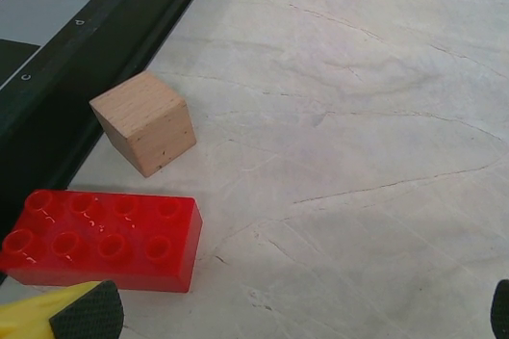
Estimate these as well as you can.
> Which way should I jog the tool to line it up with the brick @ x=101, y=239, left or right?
Left.
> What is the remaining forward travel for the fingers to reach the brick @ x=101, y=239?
4.1cm.
